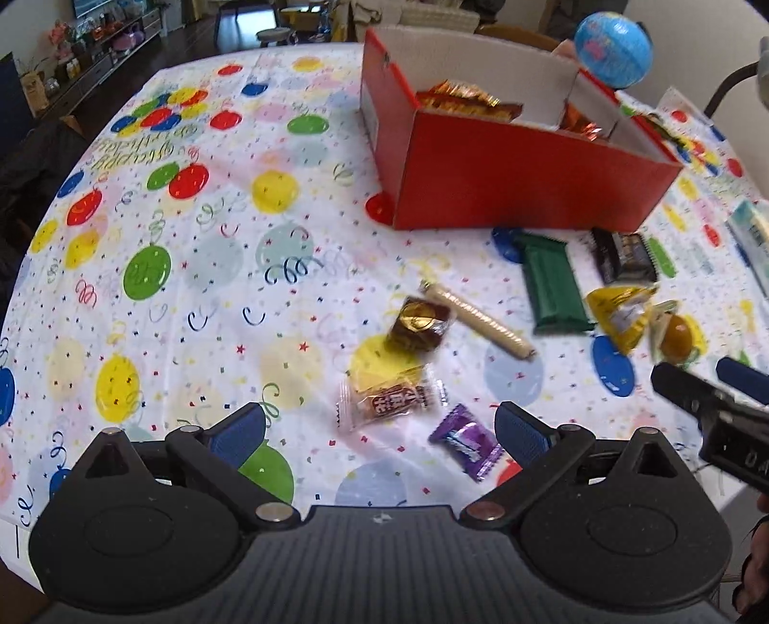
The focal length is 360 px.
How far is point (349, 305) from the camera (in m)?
0.23
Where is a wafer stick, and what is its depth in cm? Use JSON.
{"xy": [480, 318], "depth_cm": 22.8}
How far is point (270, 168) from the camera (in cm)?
29.1
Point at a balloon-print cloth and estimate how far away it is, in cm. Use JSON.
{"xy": [202, 268], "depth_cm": 23.4}
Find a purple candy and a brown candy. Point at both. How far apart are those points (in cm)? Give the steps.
Purple candy: at (466, 441), depth ≈ 18.8 cm
Brown candy: at (420, 321), depth ≈ 20.0 cm
Offset in the image plane ≈ 7.1 cm
Depth offset = 20.0 - 18.8 = 1.2 cm
Distance = √(offset in the image plane² + depth offset²) = √(7.1² + 1.2²) = 7.2 cm
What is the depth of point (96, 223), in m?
0.25
